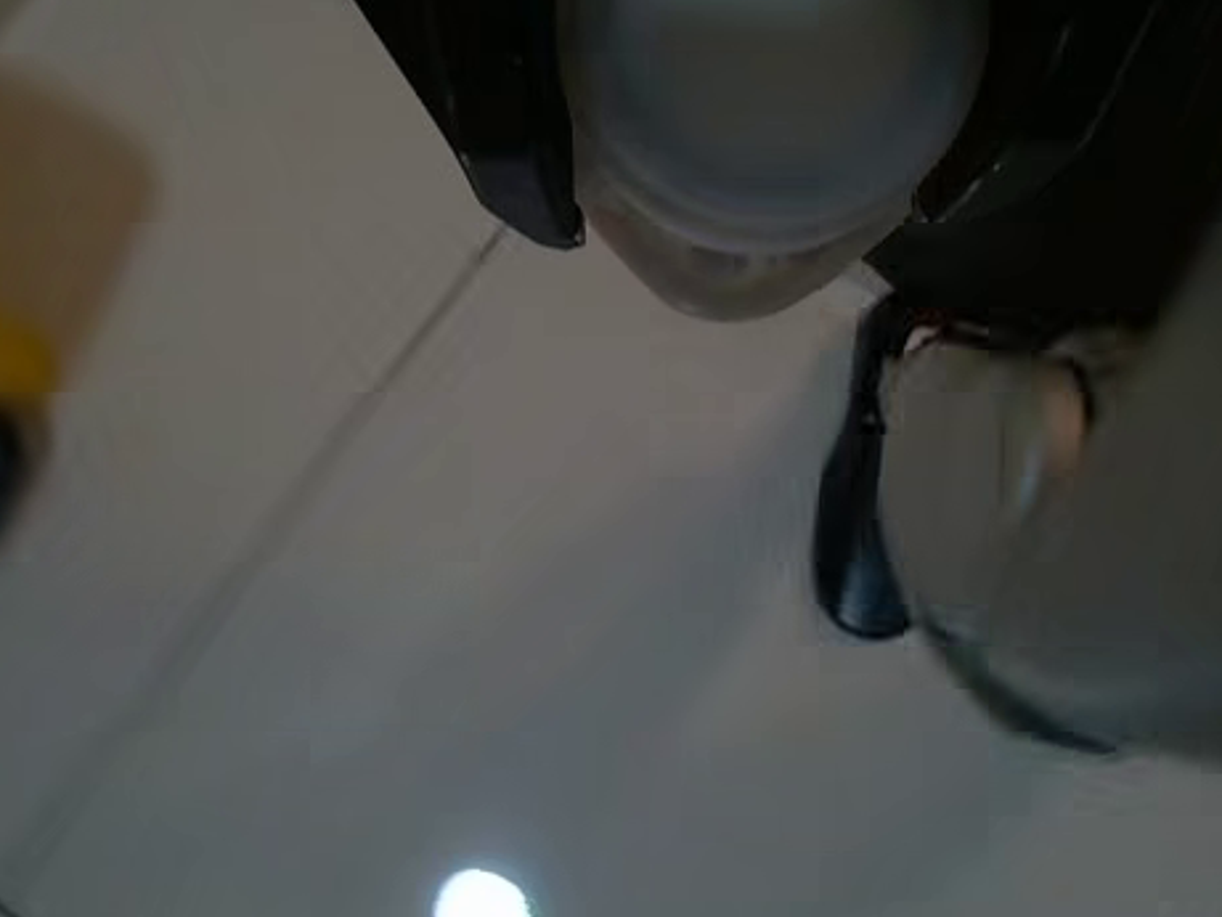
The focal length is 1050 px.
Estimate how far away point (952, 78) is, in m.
0.083
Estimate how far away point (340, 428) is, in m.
0.594
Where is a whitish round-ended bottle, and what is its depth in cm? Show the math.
Location: (767, 9)
Opposite edges: (560, 54), (984, 54)
Size in pixels = 984 - 560 = 424 px
Real size ≈ 3.4 cm
Depth = focal length × real size / size in pixels = 1050 × 3.4 / 424 = 8.4 cm
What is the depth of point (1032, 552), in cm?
22.0
